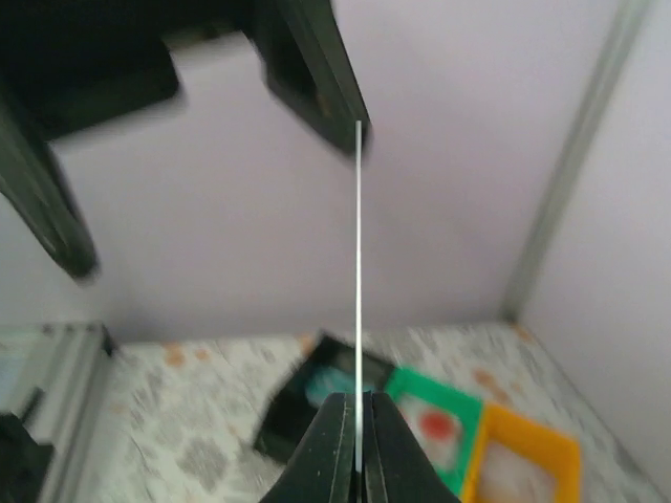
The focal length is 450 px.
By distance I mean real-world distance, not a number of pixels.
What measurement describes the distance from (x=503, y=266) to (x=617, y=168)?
0.260 m

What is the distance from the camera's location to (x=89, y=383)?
24.81 inches

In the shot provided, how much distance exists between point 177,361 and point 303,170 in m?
0.340

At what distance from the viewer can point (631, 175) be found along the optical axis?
61.0 cm

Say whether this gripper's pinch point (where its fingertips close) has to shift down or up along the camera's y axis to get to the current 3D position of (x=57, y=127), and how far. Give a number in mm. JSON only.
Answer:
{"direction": "up", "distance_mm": 77}

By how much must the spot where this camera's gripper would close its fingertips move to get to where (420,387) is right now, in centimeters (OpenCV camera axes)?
(11.1, 15.0, 51.3)

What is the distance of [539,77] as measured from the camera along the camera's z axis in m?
0.630

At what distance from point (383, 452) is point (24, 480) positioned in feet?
1.835

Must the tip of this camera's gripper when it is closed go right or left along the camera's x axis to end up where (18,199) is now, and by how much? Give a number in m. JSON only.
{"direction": "left", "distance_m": 0.076}

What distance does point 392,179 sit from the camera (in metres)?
0.677

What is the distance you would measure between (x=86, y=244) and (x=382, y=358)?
55.0cm

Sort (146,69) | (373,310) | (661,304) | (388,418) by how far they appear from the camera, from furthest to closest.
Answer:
(373,310)
(661,304)
(146,69)
(388,418)

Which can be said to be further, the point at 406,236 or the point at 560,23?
the point at 406,236

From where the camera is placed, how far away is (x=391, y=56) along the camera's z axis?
0.576m

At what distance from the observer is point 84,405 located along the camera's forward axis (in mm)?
598

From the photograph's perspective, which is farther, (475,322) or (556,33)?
(475,322)

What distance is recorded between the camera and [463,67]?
602mm

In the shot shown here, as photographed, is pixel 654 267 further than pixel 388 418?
Yes

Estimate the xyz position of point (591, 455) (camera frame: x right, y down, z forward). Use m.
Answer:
(0.363, 0.289, 0.614)

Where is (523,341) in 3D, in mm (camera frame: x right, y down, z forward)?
(347, 165, 810)

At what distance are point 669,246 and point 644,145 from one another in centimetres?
14.2

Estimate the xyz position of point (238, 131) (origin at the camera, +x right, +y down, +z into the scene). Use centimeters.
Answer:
(-12.6, -15.6, 59.3)

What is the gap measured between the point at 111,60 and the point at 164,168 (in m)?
0.475

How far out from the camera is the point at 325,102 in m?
0.133

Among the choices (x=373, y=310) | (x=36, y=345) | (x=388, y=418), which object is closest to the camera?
(x=388, y=418)

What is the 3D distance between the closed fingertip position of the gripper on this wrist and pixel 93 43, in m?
0.144

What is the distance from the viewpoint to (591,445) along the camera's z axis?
2.059 ft
